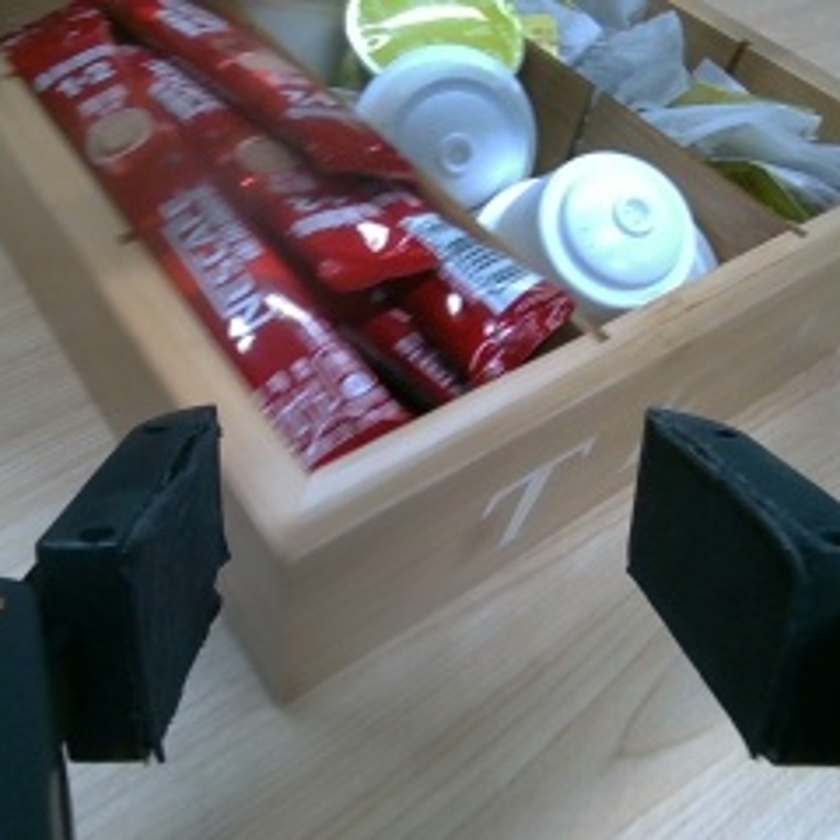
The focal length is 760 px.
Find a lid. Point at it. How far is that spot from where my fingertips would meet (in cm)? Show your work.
Where the fingertips would meet: at (421, 471), depth ≈ 11.4 cm
Lid: at (617, 229), depth ≈ 16.0 cm
Forward = object depth - fingertip depth = 16.0 - 11.4 = 4.6 cm
Right of the fingertips ≈ 4.5 cm
Down from the fingertips ≈ -4.8 cm
Total distance = √(forward² + right² + down²) = √(4.6² + 4.5² + (-4.8)²) = 8.0 cm
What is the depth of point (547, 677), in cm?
18.6
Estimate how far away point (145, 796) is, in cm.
16.2
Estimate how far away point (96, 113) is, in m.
0.176
